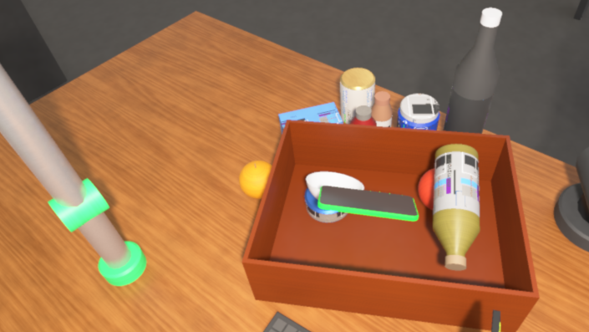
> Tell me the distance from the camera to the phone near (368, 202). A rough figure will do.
68 centimeters
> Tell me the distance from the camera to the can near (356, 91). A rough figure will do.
89 centimeters
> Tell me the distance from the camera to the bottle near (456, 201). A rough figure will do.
65 centimeters
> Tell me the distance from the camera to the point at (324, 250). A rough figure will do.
77 centimeters
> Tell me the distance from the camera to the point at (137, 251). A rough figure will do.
77 centimeters
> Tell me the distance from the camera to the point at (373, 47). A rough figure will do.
252 centimeters
